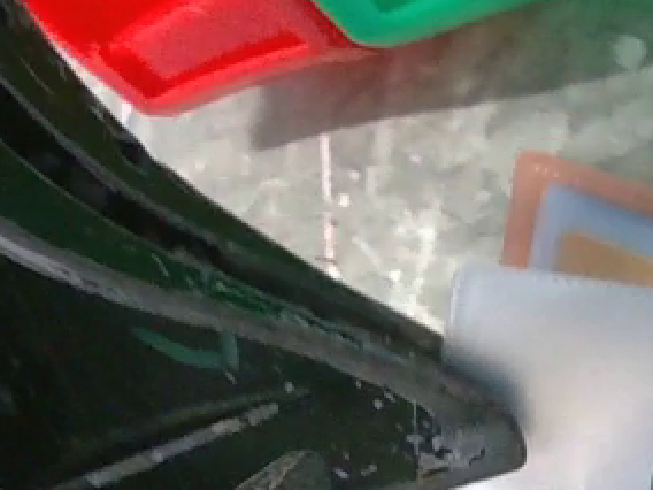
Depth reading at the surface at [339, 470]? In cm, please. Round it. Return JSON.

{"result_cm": 16}

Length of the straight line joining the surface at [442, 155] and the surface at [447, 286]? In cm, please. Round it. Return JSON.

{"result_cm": 3}

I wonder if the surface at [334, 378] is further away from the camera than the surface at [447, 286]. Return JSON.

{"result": false}

